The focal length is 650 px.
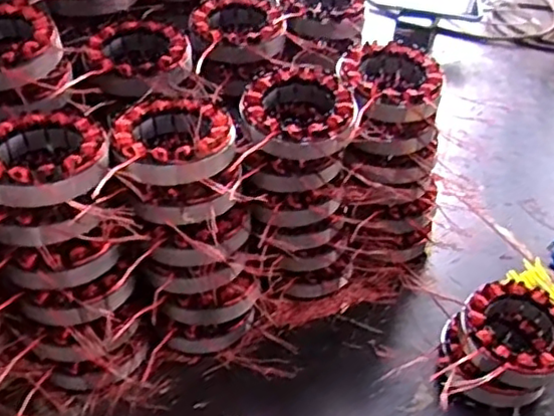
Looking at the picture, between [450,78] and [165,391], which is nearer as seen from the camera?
[165,391]

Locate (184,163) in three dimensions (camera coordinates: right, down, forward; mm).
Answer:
(-61, -29, 433)

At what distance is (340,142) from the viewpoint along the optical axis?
469 mm

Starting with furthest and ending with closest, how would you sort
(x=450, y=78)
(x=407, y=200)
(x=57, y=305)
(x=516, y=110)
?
(x=450, y=78) → (x=516, y=110) → (x=407, y=200) → (x=57, y=305)

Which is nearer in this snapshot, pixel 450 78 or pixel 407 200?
pixel 407 200

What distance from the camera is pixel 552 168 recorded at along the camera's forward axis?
0.756 metres

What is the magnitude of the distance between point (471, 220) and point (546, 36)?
500 millimetres

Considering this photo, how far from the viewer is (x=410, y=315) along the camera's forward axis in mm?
577

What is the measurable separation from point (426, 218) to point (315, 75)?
0.174 m

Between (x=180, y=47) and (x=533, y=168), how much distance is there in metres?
0.443

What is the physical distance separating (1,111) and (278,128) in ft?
0.683

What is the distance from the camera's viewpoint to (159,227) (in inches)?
18.38

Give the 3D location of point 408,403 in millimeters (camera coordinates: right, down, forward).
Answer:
(104, 154, 510)

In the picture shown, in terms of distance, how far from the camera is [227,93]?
23.41 inches

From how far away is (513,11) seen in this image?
104.8 cm

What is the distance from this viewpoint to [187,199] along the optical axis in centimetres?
45.9

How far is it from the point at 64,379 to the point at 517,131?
59.3cm

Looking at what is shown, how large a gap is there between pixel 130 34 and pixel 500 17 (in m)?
0.679

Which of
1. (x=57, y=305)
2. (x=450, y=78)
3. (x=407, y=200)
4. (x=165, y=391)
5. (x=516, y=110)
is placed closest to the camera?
(x=57, y=305)

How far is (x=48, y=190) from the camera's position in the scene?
414 millimetres

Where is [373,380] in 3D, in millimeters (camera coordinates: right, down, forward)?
(79, 140, 528)

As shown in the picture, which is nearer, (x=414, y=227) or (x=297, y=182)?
(x=297, y=182)

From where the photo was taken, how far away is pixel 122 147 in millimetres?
449
